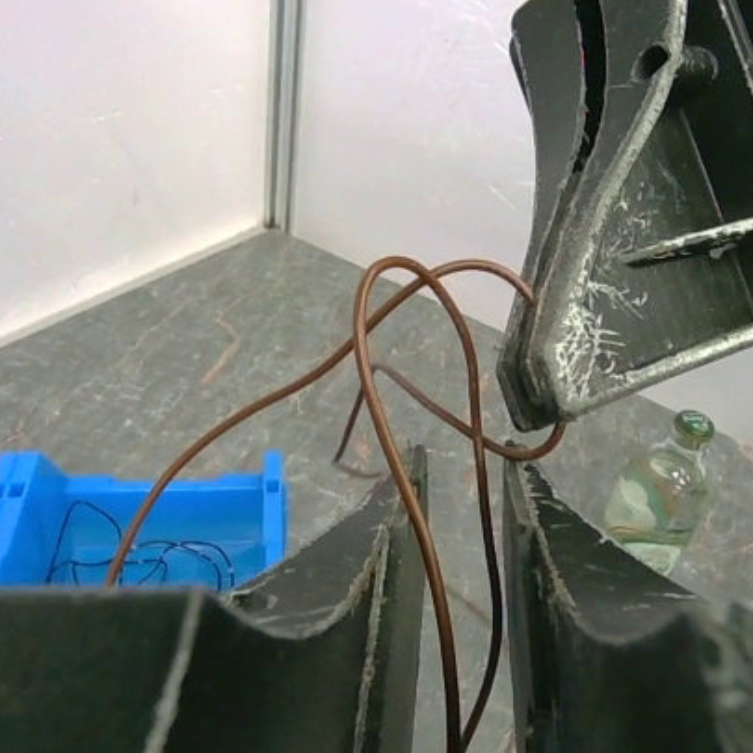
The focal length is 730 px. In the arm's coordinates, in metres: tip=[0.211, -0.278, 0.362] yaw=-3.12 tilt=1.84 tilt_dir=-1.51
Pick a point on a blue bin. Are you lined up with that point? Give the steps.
Blue bin: at (36, 527)
Spot straight below the gripper: (462, 467)
Error right in the picture ~ -0.215 m
Error up in the picture ~ 0.187 m (as if seen from straight overhead; perspective puts the point's pixel below the landing spot)
Picture right, in the arm's axes = (cos(yaw), sin(yaw)) = (cos(-3.12), sin(-3.12)) = (-1.000, -0.022)
Picture up, in the arm's axes = (-sin(yaw), cos(yaw)) = (0.022, -1.000)
Move = error right * picture right + error up * picture up = -0.215 * (-1.000, -0.022) + 0.187 * (0.022, -1.000) = (0.219, -0.182) m
New position = tip + move = (0.211, -0.278) + (0.219, -0.182) = (0.430, -0.460) m
Distance to move = sqrt(0.219**2 + (-0.182)**2) = 0.285 m
Lined up (within 0.02 m)? 0.285 >= 0.02, so no
